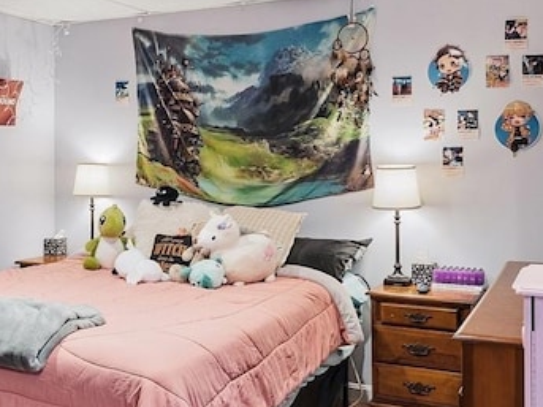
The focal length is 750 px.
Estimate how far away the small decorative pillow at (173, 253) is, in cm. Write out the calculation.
Edge pixels: (152, 244), (192, 244)
True span ≈ 20.4 cm
Span in pixels = 192 - 152 = 40 px
Depth = focal length · true span / span in pixels = 750 · 20.4 / 40 = 382.5 cm
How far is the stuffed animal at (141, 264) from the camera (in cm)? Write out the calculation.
Edge pixels: (123, 249), (166, 280)
True span ≈ 26.3 cm
Span in pixels = √((166 - 123)² + (280 - 249)²) = 53 px
Depth = focal length · true span / span in pixels = 750 · 26.3 / 53 = 372.2 cm
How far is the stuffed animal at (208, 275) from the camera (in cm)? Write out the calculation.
Edge pixels: (186, 273), (225, 273)
True span ≈ 18.1 cm
Span in pixels = 225 - 186 = 39 px
Depth = focal length · true span / span in pixels = 750 · 18.1 / 39 = 348.1 cm
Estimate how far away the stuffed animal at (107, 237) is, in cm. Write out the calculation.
Edge pixels: (119, 206), (88, 269)
True span ≈ 38.0 cm
Span in pixels = √((119 - 88)² + (269 - 206)²) = 70 px
Depth = focal length · true span / span in pixels = 750 · 38.0 / 70 = 407.1 cm
